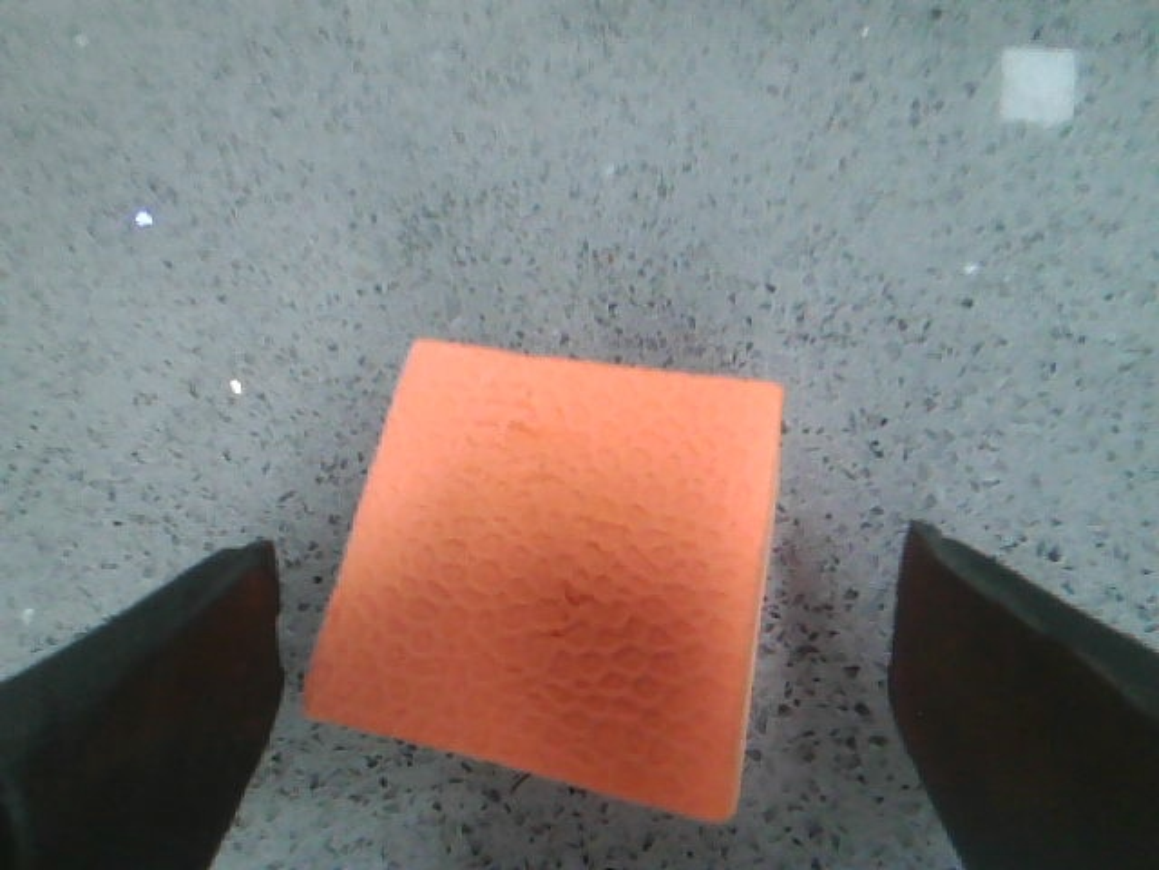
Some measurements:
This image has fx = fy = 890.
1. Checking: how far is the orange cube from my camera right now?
approximately 12.4 centimetres
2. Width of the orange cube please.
approximately 6.0 centimetres
